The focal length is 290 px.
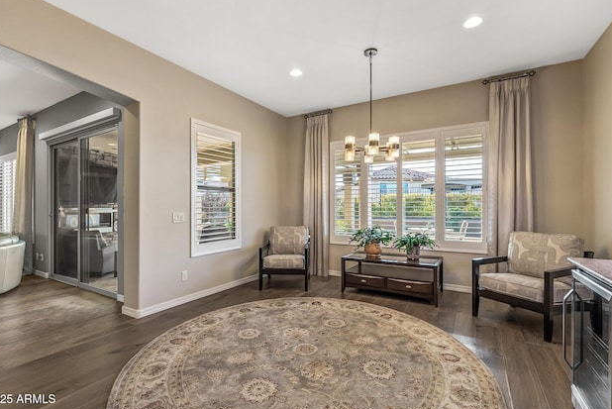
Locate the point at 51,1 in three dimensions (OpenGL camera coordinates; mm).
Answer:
(-2279, 1820, -2540)

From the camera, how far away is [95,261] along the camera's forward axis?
175 inches

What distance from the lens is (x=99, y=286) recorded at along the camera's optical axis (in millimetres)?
4331

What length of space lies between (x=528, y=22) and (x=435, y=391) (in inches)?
139

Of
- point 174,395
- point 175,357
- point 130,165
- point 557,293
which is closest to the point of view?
point 174,395

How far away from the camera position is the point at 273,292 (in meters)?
4.31

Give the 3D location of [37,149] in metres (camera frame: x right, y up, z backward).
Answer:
(-5.10, 1.05, -5.35)

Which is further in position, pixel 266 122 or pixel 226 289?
pixel 266 122

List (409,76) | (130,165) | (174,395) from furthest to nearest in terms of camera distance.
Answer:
(409,76)
(130,165)
(174,395)

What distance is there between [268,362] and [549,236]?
3.42 meters

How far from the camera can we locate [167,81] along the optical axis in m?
3.65

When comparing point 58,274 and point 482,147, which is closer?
point 482,147

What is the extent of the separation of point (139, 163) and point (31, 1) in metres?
1.61

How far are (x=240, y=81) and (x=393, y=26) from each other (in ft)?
7.52

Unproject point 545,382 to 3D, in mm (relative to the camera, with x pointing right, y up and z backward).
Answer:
(1743, -1301, -2102)

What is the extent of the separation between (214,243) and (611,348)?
4114 mm

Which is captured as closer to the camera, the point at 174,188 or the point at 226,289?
the point at 174,188

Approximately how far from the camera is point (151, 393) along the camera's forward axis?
1907 millimetres

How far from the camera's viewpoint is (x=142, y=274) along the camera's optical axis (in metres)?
3.34

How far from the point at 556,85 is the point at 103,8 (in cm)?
531

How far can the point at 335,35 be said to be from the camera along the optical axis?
3.12m

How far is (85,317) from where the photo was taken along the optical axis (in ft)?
11.0

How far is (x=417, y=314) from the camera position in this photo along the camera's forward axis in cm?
345
